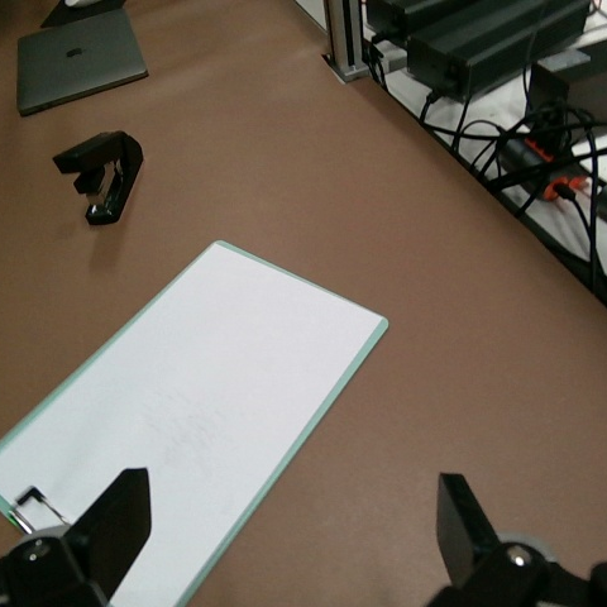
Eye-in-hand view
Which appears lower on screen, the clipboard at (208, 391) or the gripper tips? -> The gripper tips
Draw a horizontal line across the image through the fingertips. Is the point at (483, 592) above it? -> No
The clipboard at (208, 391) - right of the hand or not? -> No
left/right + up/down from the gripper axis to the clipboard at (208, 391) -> 9.2 centimetres left; 4.3 centimetres down
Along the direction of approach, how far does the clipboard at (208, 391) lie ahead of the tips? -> Around 25.4 centimetres
